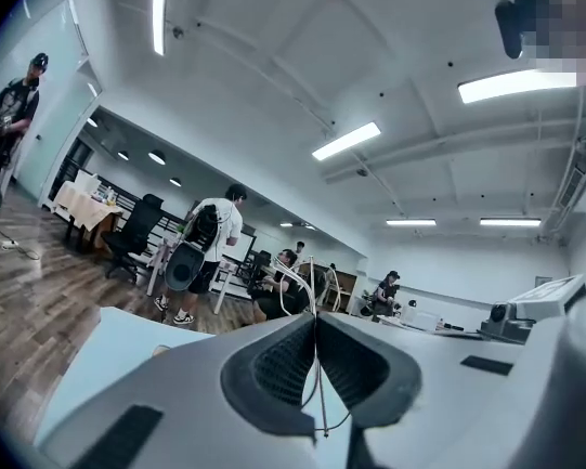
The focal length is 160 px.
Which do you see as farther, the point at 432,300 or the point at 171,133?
the point at 432,300

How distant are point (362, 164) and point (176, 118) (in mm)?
3604

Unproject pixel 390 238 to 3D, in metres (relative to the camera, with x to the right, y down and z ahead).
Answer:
(3.240, 0.148, 4.881)

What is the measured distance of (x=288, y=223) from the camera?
227.90 inches

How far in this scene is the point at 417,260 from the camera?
396.1 cm

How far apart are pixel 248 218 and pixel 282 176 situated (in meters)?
2.706

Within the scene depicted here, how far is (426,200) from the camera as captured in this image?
313.5 centimetres

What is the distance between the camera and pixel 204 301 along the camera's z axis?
7.400 ft

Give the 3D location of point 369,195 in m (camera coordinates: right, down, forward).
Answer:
(2.074, -1.072, 4.074)

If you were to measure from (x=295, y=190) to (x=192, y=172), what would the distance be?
4049 mm

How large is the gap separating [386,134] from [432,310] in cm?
443.8

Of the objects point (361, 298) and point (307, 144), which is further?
point (361, 298)

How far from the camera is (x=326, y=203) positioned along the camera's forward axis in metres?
4.340

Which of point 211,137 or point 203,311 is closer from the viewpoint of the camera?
point 203,311

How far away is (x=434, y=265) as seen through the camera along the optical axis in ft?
11.517

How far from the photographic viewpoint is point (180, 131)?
2.533m

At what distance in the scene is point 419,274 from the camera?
3784 millimetres
